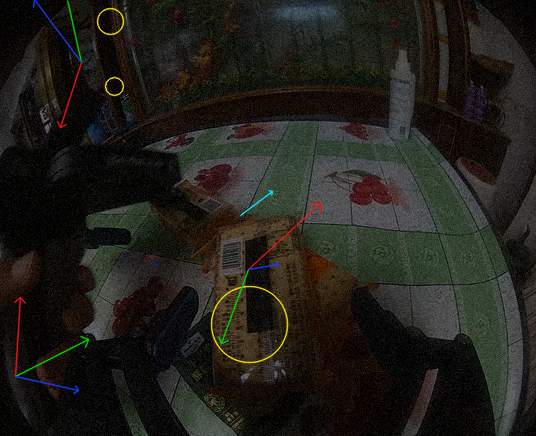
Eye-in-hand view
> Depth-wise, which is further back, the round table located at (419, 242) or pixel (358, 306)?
The round table located at (419, 242)
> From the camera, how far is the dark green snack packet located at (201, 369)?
10.4 cm
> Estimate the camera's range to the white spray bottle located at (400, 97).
23.9 cm
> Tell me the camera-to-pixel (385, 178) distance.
22.3 cm
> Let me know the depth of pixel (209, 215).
18.5 cm
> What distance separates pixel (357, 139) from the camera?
30.6 cm
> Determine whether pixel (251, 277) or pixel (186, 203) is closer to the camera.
Pixel (251, 277)
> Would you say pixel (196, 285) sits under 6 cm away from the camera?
No
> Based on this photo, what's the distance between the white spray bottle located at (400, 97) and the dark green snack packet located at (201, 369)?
42.4 cm
